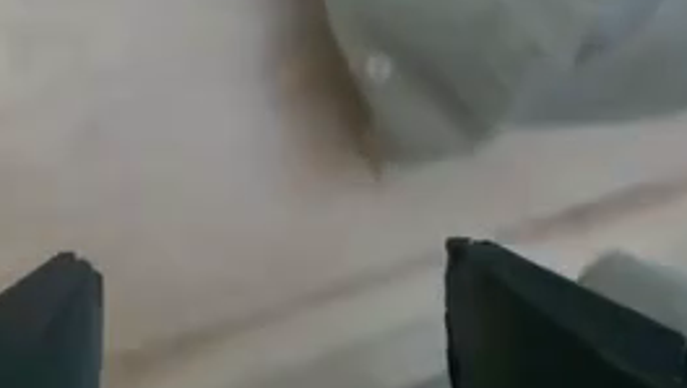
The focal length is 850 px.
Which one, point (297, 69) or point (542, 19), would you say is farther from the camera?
point (297, 69)

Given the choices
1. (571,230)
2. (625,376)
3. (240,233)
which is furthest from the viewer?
(571,230)

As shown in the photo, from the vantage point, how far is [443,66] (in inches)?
10.71

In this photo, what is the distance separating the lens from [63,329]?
0.082 m

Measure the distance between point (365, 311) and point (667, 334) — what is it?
240mm

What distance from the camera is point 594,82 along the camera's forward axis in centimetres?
34.1

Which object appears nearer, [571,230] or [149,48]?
[149,48]

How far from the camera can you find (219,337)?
300mm

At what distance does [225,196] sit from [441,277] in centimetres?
9.0

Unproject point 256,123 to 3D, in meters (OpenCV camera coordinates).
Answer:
(-0.032, -0.025, 0.304)

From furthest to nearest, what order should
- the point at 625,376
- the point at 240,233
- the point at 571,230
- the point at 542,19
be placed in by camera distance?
the point at 571,230 → the point at 240,233 → the point at 542,19 → the point at 625,376

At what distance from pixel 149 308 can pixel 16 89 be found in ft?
0.289

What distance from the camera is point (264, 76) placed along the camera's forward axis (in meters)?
0.305

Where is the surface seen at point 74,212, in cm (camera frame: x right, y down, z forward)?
(-9.2, 0.7, 27.9)

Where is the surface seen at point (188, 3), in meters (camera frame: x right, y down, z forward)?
(-0.055, -0.068, 0.293)

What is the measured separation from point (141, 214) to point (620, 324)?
22.3 centimetres

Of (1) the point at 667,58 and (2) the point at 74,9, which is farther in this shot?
(1) the point at 667,58

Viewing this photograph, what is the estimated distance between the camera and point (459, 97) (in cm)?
27.4

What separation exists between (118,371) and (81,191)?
6.3 centimetres

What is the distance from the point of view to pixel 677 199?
37.6cm

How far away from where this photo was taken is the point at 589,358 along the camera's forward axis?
0.080 metres

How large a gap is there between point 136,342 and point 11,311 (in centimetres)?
21.4

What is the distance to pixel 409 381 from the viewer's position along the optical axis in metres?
0.328
